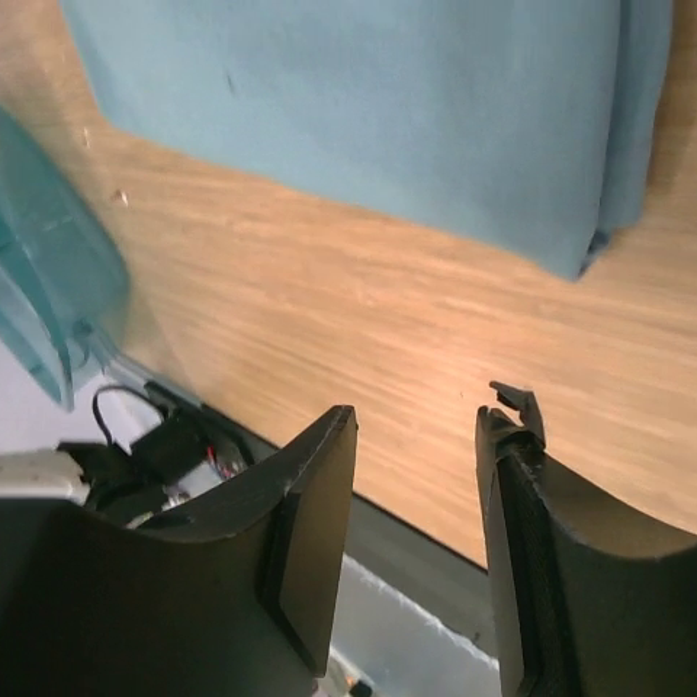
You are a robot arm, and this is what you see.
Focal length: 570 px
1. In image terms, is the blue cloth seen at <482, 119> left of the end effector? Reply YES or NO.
NO.
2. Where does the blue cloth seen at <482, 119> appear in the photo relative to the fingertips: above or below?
In the photo, the blue cloth seen at <482, 119> is above the fingertips.
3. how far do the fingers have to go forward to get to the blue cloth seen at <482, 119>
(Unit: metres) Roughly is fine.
0.06 metres from the fingertips.
